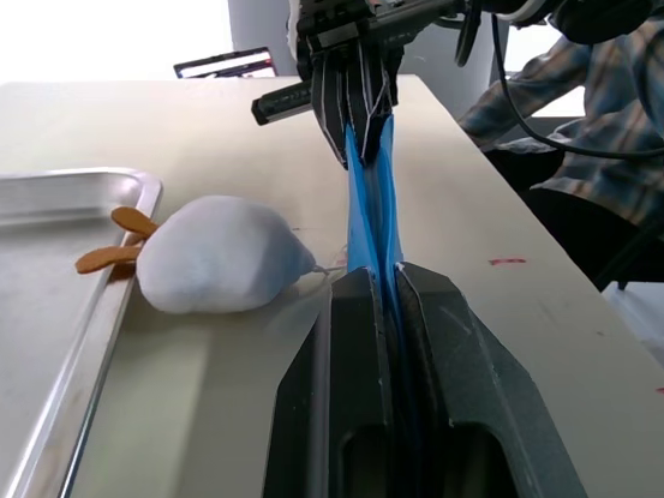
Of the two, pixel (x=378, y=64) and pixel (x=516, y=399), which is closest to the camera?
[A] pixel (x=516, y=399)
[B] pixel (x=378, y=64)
A
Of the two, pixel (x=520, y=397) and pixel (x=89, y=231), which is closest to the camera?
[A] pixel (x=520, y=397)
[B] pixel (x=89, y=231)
A
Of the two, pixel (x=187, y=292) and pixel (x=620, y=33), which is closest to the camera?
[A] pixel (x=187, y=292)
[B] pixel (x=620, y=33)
A
